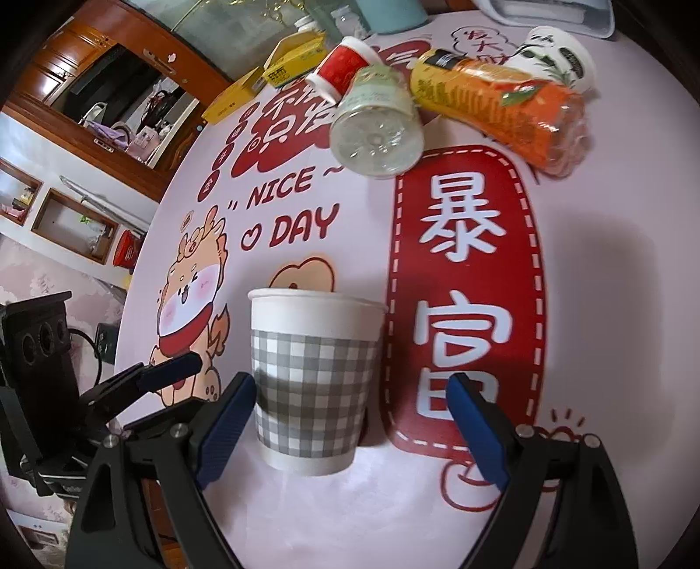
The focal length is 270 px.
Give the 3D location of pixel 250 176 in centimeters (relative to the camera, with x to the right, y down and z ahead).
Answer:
(-12.9, -15.9, 29.8)

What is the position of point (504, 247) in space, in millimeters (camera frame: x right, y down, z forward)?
(90, -32, 136)

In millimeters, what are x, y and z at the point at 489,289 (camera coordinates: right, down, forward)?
(77, -7, 135)

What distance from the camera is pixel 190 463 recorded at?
0.197 ft

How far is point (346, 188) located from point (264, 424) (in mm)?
183

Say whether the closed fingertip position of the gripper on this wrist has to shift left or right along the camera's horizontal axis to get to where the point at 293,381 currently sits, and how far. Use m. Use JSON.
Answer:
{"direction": "left", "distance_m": 0.026}

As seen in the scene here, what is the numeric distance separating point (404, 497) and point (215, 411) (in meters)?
0.115

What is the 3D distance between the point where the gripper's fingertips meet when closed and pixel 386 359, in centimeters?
3.1

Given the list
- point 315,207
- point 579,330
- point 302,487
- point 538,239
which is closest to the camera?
point 579,330

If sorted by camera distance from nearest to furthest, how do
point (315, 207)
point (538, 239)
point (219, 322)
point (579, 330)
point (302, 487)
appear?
point (579, 330), point (538, 239), point (302, 487), point (315, 207), point (219, 322)

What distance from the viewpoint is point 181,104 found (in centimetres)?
107.4

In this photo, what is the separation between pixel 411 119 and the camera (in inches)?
5.41

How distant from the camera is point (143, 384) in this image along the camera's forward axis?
0.155 meters

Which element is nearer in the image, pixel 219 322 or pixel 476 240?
pixel 476 240

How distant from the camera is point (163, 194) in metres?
1.031

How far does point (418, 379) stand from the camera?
0.462 ft

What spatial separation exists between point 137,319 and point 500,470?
549 millimetres

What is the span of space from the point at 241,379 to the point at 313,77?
1.019 feet

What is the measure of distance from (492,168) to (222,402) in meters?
0.208

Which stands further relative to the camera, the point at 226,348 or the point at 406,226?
the point at 226,348

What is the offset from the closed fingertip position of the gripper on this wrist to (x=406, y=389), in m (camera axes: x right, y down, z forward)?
(0.030, 0.013, 0.013)

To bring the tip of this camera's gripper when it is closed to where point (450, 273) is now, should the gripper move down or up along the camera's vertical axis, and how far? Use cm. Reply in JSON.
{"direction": "up", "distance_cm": 5.3}

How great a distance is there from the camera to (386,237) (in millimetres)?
176

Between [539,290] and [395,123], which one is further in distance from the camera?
[395,123]

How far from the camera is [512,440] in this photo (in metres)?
0.066

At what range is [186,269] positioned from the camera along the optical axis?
1.021 ft

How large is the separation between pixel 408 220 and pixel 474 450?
0.470ft
